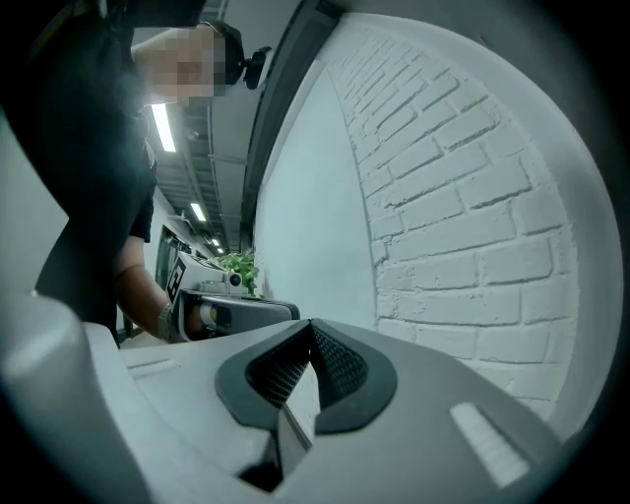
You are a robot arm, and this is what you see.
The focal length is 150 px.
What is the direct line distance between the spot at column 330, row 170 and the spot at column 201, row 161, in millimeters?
2657
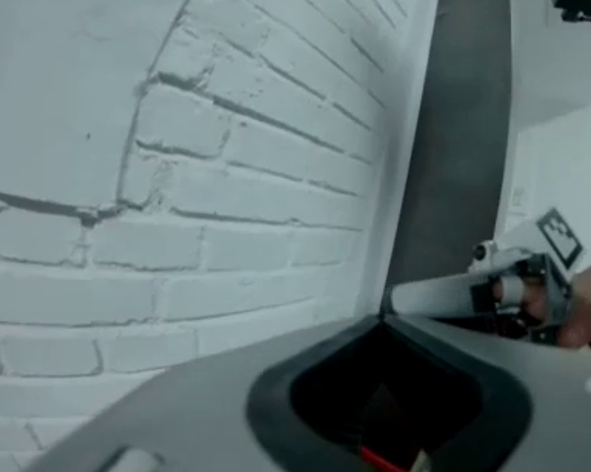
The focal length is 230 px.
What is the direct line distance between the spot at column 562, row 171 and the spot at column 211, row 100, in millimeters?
3357
